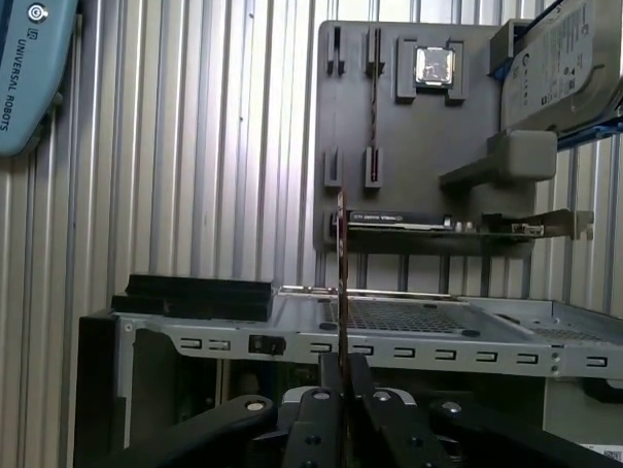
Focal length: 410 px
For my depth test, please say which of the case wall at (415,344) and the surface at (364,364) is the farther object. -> The case wall at (415,344)
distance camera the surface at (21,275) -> About 38.3 centimeters
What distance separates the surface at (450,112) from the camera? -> About 37.7 centimeters
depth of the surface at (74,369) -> About 38.2 centimeters
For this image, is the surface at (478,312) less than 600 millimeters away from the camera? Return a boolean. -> True
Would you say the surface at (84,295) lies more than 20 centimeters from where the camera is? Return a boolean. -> True
